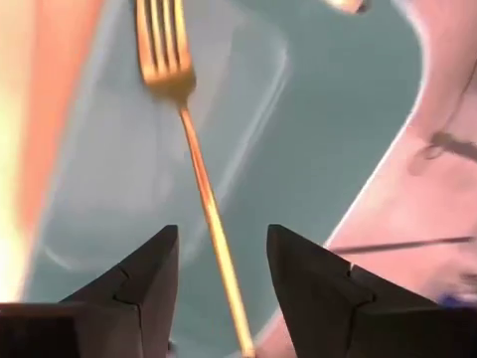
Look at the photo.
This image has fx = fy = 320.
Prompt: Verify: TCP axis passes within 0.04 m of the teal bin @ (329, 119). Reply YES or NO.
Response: NO

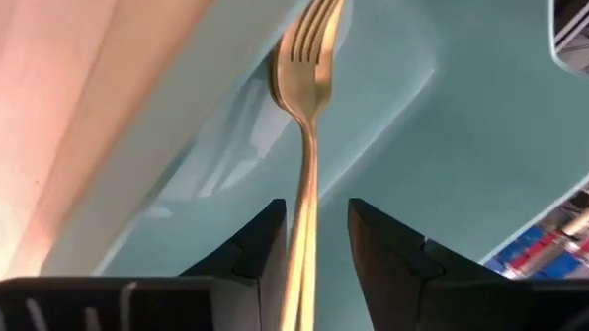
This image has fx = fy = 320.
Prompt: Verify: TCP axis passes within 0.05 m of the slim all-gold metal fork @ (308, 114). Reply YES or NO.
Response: YES

